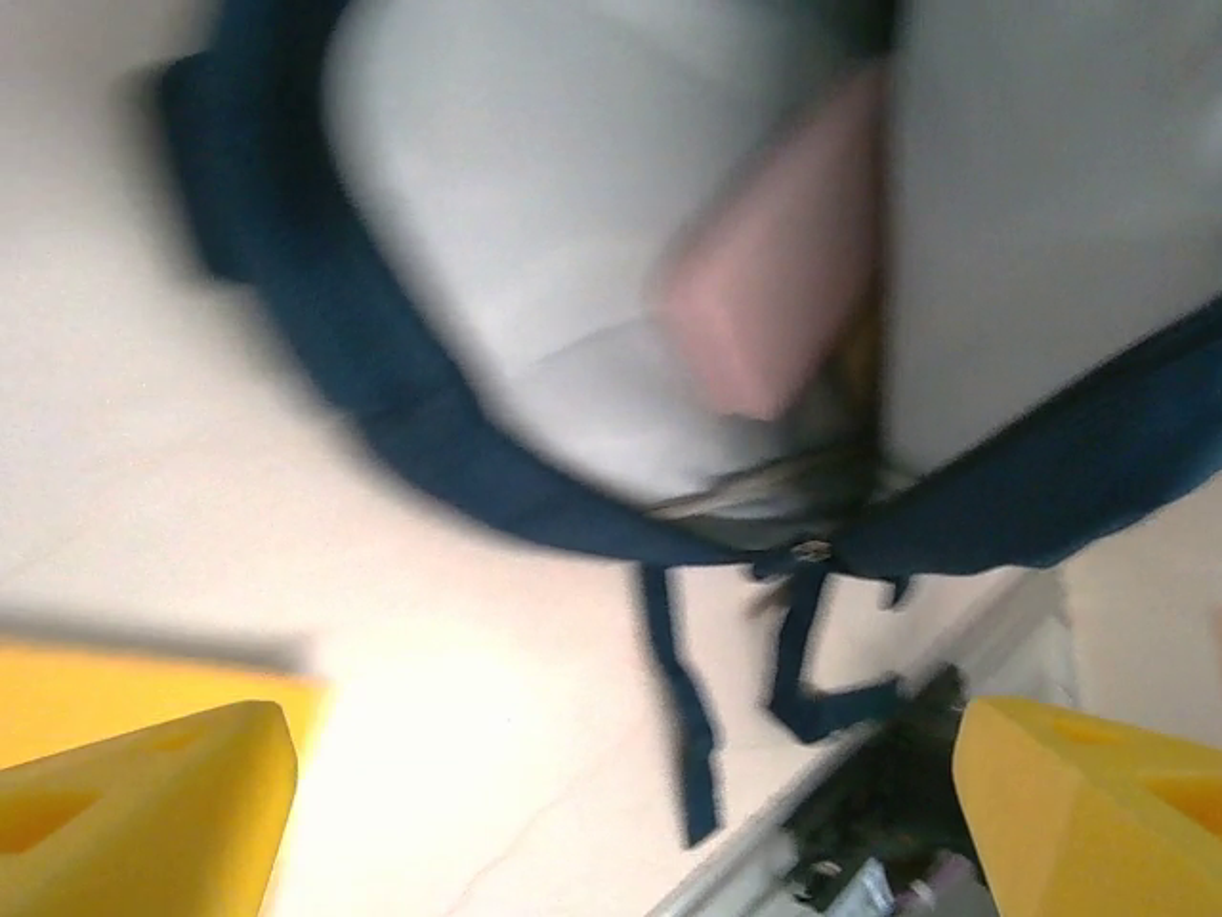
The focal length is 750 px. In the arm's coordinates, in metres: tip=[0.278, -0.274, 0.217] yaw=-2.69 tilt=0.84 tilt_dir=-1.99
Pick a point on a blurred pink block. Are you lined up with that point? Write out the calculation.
Blurred pink block: at (774, 306)
Spot straight below the gripper: (231, 595)
Gap right in the image ≈ 0.216 m
Gap up in the image ≈ 0.118 m
Image right, in the arm's axes = (cos(yaw), sin(yaw)) = (cos(-2.69), sin(-2.69)) = (-0.900, -0.436)
Image up, in the arm's axes = (-sin(yaw), cos(yaw)) = (0.436, -0.900)
Move = gap right · image right + gap up · image up = 0.216 · (-0.900, -0.436) + 0.118 · (0.436, -0.900) = (-0.143, -0.200) m
Goal = tip + move = (0.278, -0.274) + (-0.143, -0.200) = (0.135, -0.474) m
Distance to move = √((-0.143)² + (-0.200)²) = 0.246 m
Lined up (within 0.02 m)? 0.246 ≥ 0.02, so no
